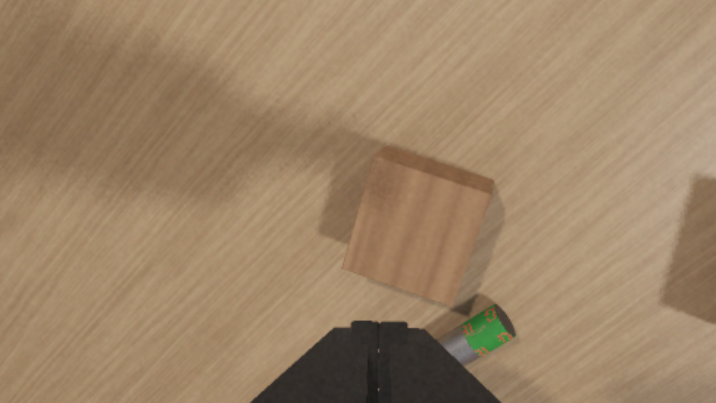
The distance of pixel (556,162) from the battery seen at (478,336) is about 6.8 cm.
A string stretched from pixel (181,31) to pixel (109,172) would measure 6.7 cm.
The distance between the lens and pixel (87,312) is 27.4 cm.
